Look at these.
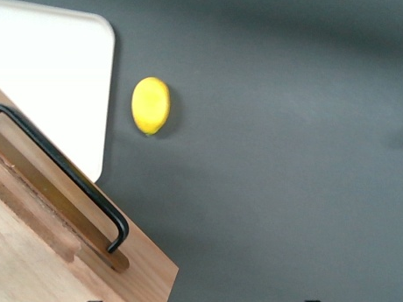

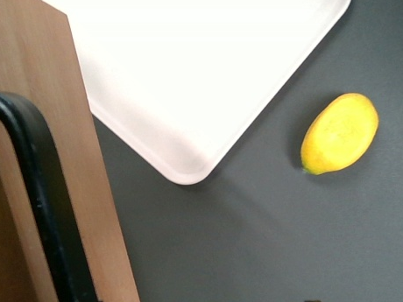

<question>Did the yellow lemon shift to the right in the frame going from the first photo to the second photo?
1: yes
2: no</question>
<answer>1</answer>
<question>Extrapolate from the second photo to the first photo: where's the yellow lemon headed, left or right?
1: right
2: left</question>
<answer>2</answer>
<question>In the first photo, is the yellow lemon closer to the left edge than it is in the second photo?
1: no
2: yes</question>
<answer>2</answer>
